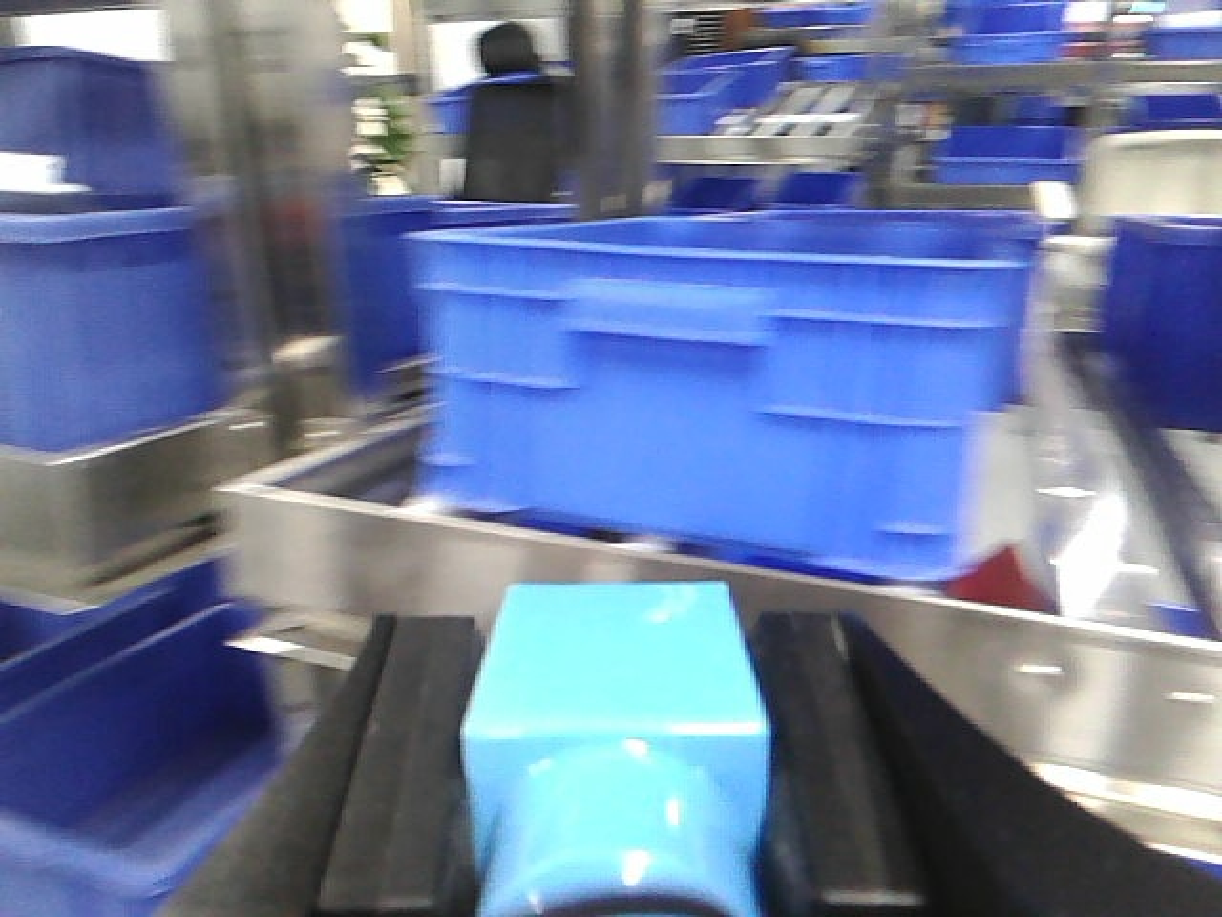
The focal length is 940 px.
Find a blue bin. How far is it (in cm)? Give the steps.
Location: (107, 342)
Edges: (103, 213), (111, 440)
Size in the image = sqrt((111 - 103)^2 + (440 - 213)^2) = 227 px
Actual size: about 15.6 cm
Distance = focal length * actual size / size in the image = 940 * 15.6 / 227 = 64.6 cm
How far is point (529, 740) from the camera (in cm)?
9.5
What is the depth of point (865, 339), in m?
0.469
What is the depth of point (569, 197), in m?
1.008
